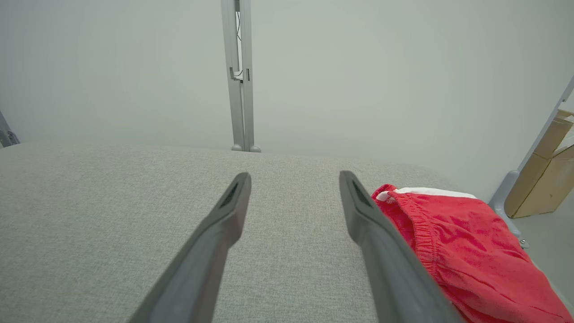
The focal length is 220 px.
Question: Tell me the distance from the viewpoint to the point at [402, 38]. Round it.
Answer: 60 cm.

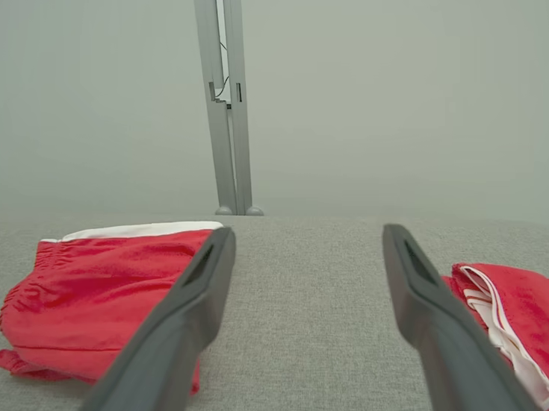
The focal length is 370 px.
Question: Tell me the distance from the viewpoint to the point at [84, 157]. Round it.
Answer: 81 cm.

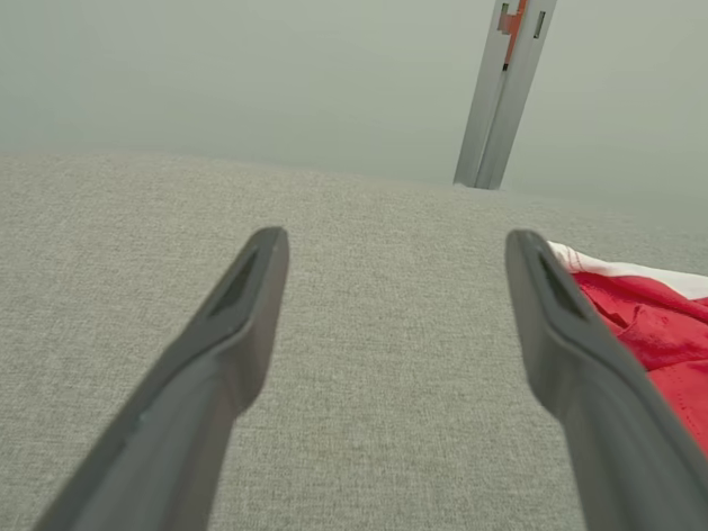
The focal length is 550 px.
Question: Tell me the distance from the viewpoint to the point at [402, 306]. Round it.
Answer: 32 cm.

